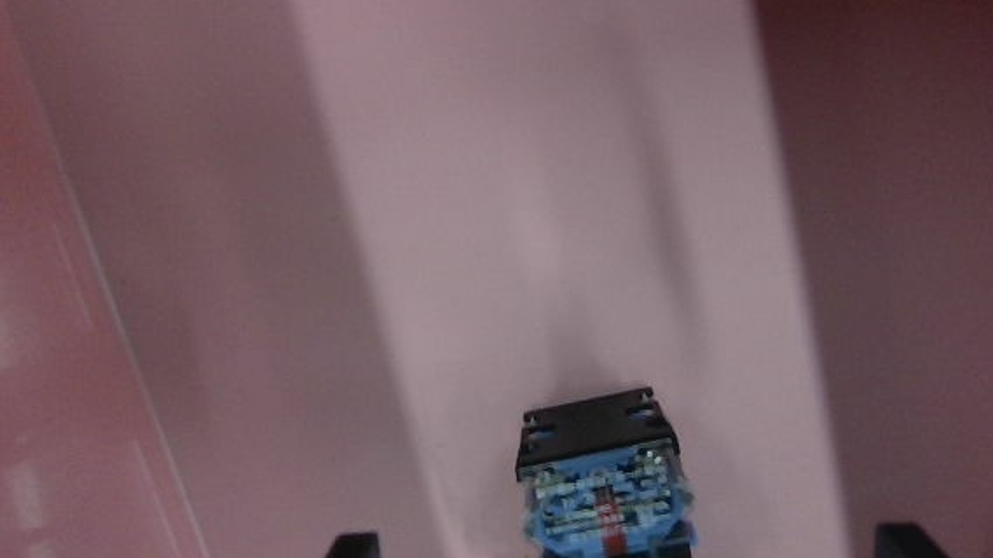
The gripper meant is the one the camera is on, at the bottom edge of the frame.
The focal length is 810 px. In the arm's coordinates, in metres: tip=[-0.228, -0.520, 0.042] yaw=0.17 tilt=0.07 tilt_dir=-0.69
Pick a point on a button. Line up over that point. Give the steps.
Button: at (604, 523)
Going straight down, the gripper lands at: (617, 528)
Gap right in the picture: about -0.002 m
Gap up in the picture: about 0.001 m
Picture right, in the arm's axes = (cos(yaw), sin(yaw)) = (cos(0.17), sin(0.17)) = (0.986, 0.169)
Picture up, in the arm's axes = (-sin(yaw), cos(yaw)) = (-0.169, 0.986)
Move = gap right * picture right + gap up * picture up = -0.002 * (0.986, 0.169) + 0.001 * (-0.169, 0.986) = (-0.002, 0.001) m
Goal = tip + move = (-0.228, -0.520) + (-0.002, 0.001) = (-0.230, -0.519) m
Length of the move = sqrt((-0.002)^2 + 0.001^2) = 0.002 m
Already lined up (within 0.02 m)? 0.002 < 0.02, so yes
